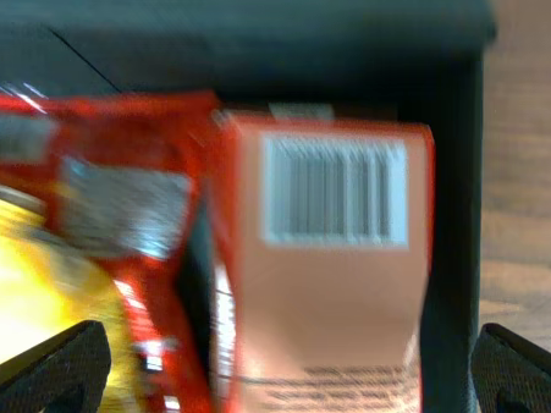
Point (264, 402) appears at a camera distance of 4.3 inches.
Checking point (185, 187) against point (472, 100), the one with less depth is point (472, 100).
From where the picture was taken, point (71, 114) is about 5.8 inches away.
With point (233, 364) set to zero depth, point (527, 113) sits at 3.4 inches.
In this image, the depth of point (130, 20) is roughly 4.0 inches.
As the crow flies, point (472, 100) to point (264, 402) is 4.1 inches.
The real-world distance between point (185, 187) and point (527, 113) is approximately 6.7 inches.
